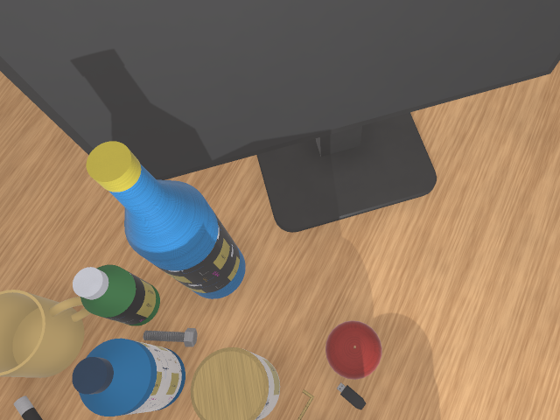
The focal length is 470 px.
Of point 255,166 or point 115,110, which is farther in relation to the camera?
point 255,166

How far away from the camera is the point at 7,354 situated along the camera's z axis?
570mm

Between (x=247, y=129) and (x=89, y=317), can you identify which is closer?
(x=247, y=129)

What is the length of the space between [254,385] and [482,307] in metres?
0.289

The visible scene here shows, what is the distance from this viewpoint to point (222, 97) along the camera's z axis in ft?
1.449

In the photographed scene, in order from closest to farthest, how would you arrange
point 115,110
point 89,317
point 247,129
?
point 115,110
point 247,129
point 89,317

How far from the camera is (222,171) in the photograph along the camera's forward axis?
2.110 ft

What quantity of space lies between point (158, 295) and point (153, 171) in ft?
0.520

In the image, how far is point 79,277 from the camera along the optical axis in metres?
0.474

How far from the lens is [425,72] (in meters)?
0.485

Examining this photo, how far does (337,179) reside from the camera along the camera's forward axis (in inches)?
24.03

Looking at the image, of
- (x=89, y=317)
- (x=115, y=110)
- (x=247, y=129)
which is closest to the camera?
(x=115, y=110)

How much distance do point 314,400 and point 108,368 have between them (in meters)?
0.233

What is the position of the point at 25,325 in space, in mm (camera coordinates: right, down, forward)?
(-310, 141, 592)

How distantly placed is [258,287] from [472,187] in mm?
306

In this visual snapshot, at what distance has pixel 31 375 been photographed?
53.6 centimetres

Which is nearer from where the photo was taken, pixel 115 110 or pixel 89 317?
pixel 115 110

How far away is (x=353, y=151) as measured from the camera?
2.042 ft

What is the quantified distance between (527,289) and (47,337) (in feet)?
1.787

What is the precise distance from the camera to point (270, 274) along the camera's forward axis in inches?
23.05

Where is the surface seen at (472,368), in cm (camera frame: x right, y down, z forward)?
(21.9, 18.1, 52.1)

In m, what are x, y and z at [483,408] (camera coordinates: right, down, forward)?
(0.225, 0.220, 0.505)

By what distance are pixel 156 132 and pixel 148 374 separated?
231 mm
